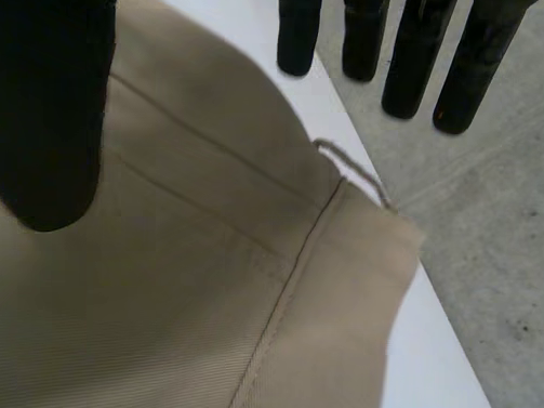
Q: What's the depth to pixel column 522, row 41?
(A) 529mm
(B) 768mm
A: (A)
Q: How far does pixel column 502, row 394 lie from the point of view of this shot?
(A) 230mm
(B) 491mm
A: (B)
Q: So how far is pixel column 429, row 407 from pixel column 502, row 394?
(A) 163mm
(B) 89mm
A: (A)
